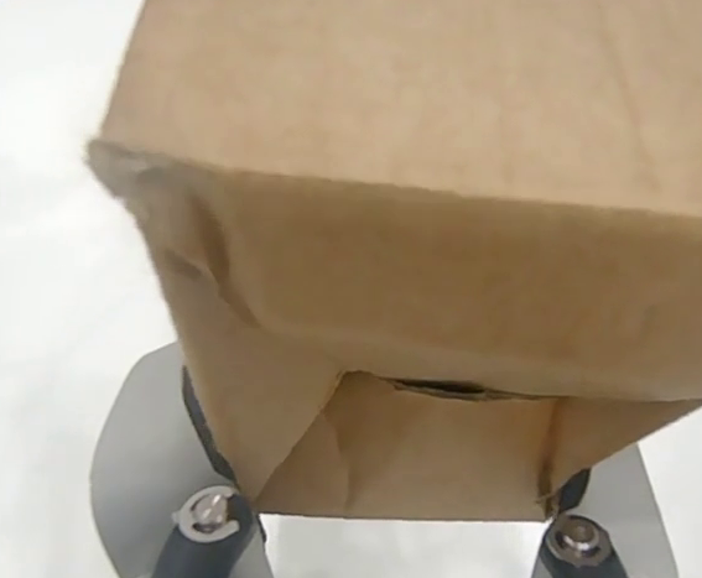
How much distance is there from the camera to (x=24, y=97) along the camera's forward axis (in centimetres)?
40.6

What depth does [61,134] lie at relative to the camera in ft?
1.239

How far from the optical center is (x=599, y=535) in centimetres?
8.3

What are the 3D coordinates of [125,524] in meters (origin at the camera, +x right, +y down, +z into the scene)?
(-0.032, 0.033, 0.082)

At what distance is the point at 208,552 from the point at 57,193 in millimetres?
301

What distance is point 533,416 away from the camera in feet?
0.282

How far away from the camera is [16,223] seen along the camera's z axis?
12.22 inches

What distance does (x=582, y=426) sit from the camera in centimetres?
8.3

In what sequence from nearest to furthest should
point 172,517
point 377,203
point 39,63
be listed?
point 377,203
point 172,517
point 39,63

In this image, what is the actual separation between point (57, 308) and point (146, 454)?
0.674ft

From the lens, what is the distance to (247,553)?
0.079 meters

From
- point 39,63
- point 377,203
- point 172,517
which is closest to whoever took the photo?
point 377,203

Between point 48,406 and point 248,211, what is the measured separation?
8.58 inches

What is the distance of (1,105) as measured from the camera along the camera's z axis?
0.393m

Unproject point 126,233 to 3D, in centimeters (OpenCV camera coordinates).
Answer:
(-11.1, -2.7, 31.3)

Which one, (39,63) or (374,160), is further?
(39,63)

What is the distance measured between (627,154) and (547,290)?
0.013 meters

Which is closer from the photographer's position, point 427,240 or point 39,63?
point 427,240

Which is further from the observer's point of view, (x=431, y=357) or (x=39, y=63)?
(x=39, y=63)

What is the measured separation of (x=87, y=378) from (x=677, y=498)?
246 millimetres

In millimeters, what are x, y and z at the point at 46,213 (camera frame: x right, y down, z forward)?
(-152, -37, 319)

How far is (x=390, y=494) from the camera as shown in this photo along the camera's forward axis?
0.096 metres

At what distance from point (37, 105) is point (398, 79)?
409 millimetres
